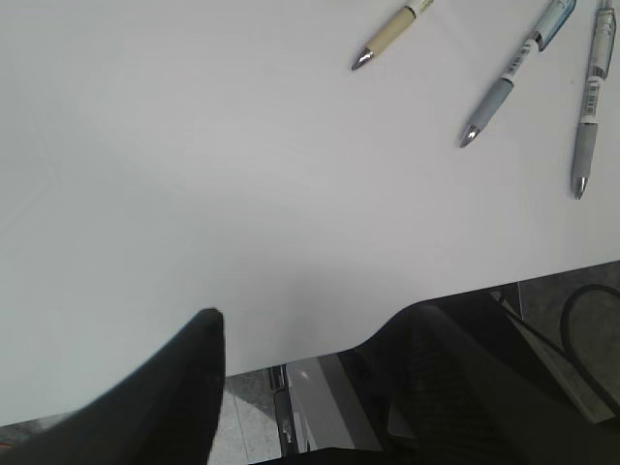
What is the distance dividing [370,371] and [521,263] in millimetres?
450

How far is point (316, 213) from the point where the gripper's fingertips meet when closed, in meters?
0.222

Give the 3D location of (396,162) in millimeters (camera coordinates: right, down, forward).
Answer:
(62, -40, 344)

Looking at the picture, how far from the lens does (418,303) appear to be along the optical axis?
0.363 meters

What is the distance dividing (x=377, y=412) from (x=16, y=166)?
60.1cm

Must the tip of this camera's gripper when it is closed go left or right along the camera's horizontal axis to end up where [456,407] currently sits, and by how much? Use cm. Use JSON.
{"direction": "right", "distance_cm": 2.5}

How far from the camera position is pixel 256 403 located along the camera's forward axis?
3.737 feet

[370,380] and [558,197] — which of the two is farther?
[370,380]

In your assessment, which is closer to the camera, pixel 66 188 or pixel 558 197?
pixel 66 188

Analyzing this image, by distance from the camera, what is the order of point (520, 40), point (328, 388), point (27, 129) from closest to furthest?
point (27, 129) < point (520, 40) < point (328, 388)

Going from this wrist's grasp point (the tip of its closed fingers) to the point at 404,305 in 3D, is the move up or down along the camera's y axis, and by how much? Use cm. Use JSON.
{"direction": "down", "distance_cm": 3.3}

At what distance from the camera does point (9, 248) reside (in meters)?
0.315

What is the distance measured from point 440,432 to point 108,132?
11.30 inches

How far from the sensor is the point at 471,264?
0.360m

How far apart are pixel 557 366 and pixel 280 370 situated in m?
0.558

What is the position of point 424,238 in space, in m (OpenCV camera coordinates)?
(0.085, 0.015, 0.353)

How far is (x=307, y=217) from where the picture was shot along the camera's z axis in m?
0.339

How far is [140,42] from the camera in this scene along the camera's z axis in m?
0.314

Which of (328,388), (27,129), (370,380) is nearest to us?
(27,129)

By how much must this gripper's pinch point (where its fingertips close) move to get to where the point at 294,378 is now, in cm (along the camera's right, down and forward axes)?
(-3.3, 28.7, 83.2)

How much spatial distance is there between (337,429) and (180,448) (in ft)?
2.425

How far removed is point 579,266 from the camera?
37.3 centimetres

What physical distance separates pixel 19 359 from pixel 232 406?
88.4 centimetres

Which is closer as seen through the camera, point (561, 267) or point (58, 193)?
point (58, 193)

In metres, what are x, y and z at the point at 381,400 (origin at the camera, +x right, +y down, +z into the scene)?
(0.106, 0.273, 0.716)

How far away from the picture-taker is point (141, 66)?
0.315 m

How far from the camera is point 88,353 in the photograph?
327 mm
